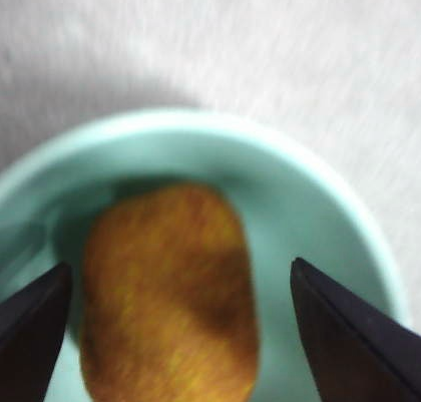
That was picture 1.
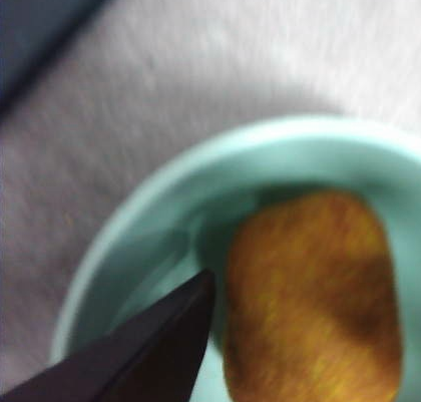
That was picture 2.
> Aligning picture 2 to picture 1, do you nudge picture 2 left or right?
left
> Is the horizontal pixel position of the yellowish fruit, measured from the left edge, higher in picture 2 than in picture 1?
yes
